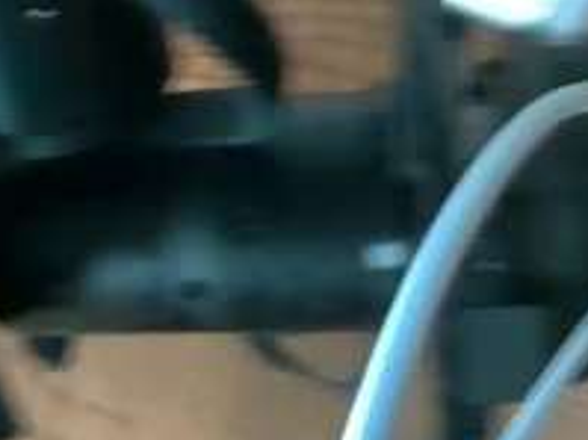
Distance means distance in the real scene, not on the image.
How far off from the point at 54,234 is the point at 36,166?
0.058ft

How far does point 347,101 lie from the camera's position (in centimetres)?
21.7

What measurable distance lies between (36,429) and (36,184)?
0.603m

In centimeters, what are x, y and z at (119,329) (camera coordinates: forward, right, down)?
(22.0, -4.0, 2.6)

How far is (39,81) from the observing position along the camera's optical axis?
0.182 meters

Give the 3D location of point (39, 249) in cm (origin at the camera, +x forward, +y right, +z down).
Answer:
(21.2, -5.7, 0.7)

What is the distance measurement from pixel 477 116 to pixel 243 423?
1.116 ft

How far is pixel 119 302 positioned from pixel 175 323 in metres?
0.014

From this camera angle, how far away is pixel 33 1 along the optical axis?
17.4cm

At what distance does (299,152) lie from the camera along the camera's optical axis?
8.20 inches

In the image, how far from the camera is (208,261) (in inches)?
8.18

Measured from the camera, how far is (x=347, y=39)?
1.409 feet

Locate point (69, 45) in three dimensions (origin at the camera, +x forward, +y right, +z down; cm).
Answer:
(18.0, -4.2, -3.2)

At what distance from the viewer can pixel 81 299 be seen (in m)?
0.214

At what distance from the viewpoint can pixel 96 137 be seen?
0.638 feet

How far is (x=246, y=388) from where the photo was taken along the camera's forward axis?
499mm
